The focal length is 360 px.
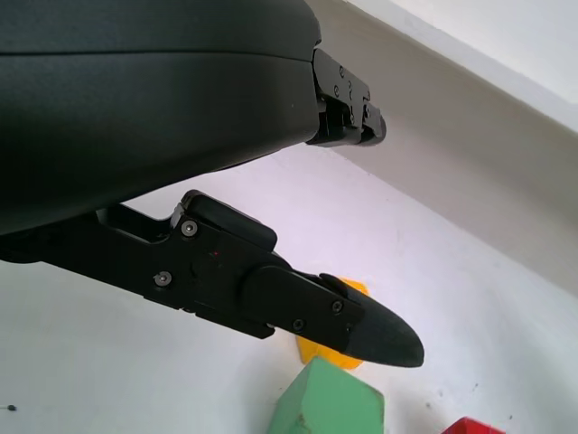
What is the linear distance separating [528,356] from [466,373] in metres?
0.102

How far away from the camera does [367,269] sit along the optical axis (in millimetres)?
388

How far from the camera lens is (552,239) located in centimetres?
59.6

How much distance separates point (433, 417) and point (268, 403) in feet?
0.457

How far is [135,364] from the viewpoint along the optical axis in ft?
0.669

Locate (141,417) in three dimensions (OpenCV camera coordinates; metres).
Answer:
(-0.077, 0.107, 0.185)

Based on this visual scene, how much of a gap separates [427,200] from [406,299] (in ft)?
0.981

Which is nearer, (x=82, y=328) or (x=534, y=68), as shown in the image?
(x=82, y=328)

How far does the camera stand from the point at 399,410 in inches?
10.31

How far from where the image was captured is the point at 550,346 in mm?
395

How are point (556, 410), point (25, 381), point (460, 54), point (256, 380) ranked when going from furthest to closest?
point (460, 54) → point (556, 410) → point (256, 380) → point (25, 381)

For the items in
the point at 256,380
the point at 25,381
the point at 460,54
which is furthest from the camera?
the point at 460,54

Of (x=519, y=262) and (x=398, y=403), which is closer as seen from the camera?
(x=398, y=403)

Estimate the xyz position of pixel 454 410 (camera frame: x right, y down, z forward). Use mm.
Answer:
(134, 159, 284)

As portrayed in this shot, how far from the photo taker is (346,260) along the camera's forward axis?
1.266 ft

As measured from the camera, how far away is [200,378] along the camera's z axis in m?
0.216

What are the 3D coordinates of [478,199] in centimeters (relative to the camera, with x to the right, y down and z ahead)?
(31.9, -2.4, 59.2)

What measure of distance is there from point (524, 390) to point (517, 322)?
3.86 inches

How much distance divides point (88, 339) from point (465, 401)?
29.3cm

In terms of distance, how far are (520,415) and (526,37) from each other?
481 mm

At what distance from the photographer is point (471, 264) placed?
1.548 ft

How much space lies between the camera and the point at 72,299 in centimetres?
21.5

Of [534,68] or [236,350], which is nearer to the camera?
[236,350]
